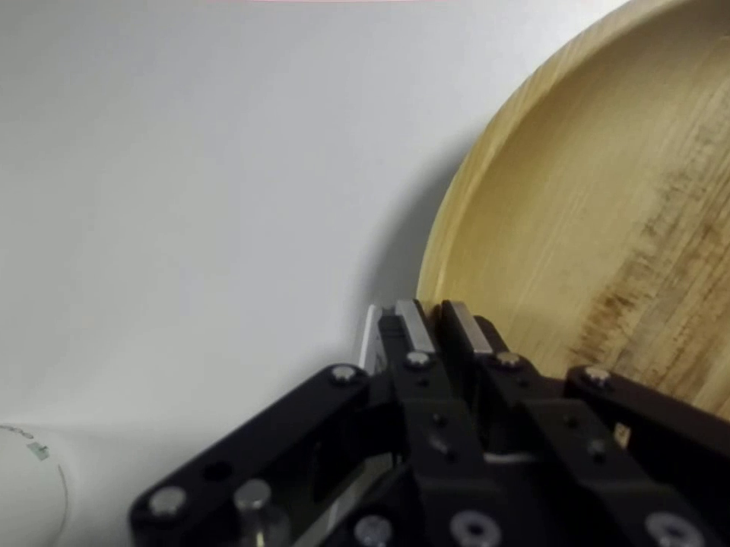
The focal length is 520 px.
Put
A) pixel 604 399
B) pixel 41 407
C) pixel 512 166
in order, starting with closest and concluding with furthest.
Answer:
pixel 604 399, pixel 512 166, pixel 41 407

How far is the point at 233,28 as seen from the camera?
0.210 metres

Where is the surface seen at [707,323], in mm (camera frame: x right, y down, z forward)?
(115, 17, 184)

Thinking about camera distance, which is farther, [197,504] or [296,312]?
[296,312]

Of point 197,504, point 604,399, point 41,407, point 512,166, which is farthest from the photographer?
point 41,407

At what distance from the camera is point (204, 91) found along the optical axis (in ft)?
0.682

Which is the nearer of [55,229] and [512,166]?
[512,166]

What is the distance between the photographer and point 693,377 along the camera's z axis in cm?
18.8

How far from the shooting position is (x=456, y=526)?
71mm

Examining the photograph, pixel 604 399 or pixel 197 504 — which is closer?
pixel 197 504

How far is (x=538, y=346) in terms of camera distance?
0.188 m

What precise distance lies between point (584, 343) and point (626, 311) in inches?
0.69

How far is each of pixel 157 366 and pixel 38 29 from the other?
0.485ft

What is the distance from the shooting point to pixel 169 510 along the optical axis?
0.257 ft

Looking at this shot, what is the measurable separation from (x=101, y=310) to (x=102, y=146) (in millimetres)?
67

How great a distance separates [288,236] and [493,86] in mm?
102

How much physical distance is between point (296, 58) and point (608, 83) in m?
0.116

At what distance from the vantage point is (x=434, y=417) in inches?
3.89

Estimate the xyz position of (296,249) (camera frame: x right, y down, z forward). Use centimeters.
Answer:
(-2.7, -1.0, 20.6)

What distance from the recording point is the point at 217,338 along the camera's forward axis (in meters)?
0.203

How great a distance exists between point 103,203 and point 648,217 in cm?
20.1

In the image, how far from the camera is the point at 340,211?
0.208m

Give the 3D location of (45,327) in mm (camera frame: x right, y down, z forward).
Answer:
(-128, 22, 200)
